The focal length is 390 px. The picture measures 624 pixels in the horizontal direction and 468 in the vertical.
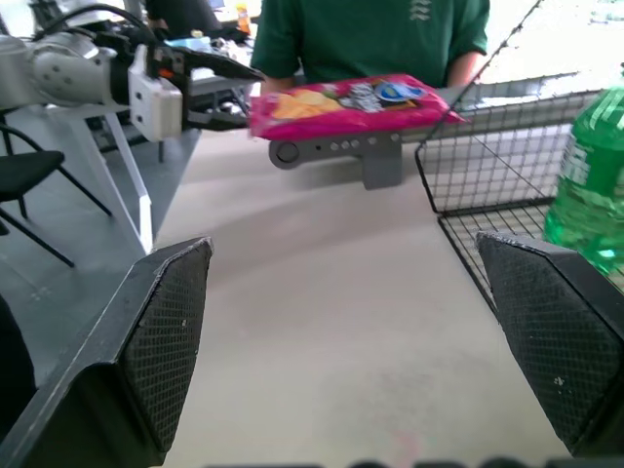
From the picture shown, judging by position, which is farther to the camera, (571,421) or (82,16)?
(82,16)

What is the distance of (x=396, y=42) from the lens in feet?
2.750

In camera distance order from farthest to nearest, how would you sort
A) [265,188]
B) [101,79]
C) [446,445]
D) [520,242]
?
[265,188], [101,79], [446,445], [520,242]

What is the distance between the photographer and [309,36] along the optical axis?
0.863 meters

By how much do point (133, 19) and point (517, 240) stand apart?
38.2 centimetres

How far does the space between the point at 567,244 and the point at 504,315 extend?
0.792 ft

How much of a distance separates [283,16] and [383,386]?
83.8 centimetres

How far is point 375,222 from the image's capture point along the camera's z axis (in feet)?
1.289

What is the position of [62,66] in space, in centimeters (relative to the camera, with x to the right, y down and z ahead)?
(-21.4, -14.6, 33.3)

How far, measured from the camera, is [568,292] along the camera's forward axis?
0.220 ft

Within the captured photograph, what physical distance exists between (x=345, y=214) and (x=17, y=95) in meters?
0.327

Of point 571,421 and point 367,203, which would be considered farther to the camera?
point 367,203

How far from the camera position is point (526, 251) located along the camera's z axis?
80mm

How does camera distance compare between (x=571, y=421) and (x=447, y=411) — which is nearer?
(x=571, y=421)

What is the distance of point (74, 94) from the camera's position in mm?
347

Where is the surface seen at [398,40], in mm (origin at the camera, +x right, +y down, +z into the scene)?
(198, -423, 835)

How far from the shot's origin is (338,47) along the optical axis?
855mm

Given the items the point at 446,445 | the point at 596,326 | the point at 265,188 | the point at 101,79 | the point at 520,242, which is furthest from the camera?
the point at 265,188

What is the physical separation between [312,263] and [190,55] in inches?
8.70

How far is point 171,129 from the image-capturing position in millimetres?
351

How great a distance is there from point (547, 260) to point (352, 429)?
0.591ft

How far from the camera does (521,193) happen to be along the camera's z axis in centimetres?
39.3

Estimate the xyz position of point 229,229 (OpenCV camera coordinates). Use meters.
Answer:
(-0.085, -0.004, 0.418)
